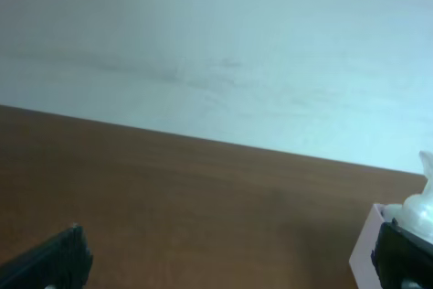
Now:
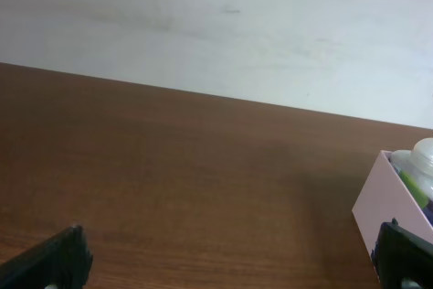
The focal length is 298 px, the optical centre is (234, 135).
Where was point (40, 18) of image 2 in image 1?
[55, 67]
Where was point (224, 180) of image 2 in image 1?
[222, 229]
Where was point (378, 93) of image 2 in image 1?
[373, 141]
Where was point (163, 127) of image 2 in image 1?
[165, 173]
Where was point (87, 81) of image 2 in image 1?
[94, 126]
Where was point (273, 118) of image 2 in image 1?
[272, 164]
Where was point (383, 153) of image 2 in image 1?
[376, 206]
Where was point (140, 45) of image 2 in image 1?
[146, 93]
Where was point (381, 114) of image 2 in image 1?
[377, 161]
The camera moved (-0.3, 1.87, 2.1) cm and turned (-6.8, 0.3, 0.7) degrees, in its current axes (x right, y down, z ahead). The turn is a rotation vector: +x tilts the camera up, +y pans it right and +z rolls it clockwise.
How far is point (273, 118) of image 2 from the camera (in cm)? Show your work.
In image 1: (272, 164)
Lens distortion: small
Corrected for the turn = (272, 164) rotated by (6.8, -0.3, -0.7) degrees = (270, 128)
Shift in y = 128 - 118 = 10 px
Pixels from centre = 128 - 135 = -7 px
Depth = (focal length * move down - pixels from centre * move ahead) / shift = (298 * 1.87 - (-7) * 2.1) / 10 = (557.26 - (-14.7)) / 10 = 571.96 / 10 = 57.2 cm
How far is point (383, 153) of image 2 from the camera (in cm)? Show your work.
In image 1: (376, 206)
Lens distortion: small
Corrected for the turn = (376, 206) rotated by (6.8, -0.3, -0.7) degrees = (372, 168)
Shift in y = 168 - 153 = 15 px
Pixels from centre = 168 - 135 = 33 px
Depth = (focal length * move down - pixels from centre * move ahead) / shift = (298 * 1.87 - 33 * 2.1) / 15 = (557.26 - 69.3) / 15 = 487.96 / 15 = 32.5 cm
